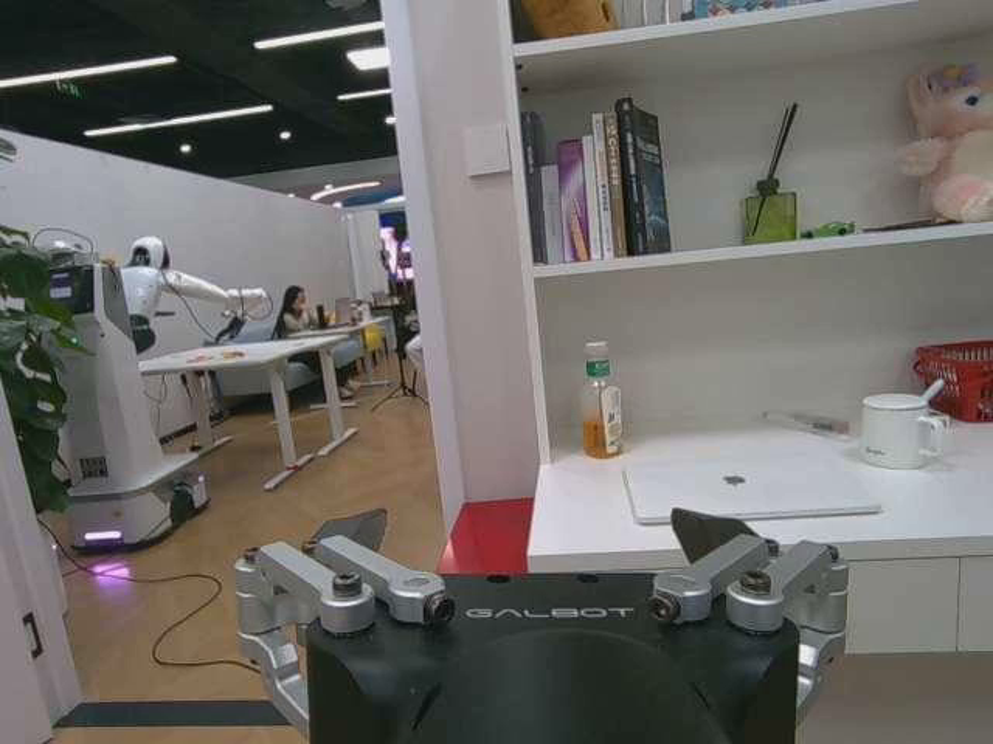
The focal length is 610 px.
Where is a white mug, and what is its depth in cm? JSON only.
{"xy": [902, 433], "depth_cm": 86.7}
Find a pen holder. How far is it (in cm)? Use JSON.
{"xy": [770, 216], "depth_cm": 112.3}
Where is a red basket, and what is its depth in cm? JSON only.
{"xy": [964, 365], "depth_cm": 99.4}
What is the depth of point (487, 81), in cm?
117.6
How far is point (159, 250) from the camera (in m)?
2.959
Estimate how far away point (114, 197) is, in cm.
428.7
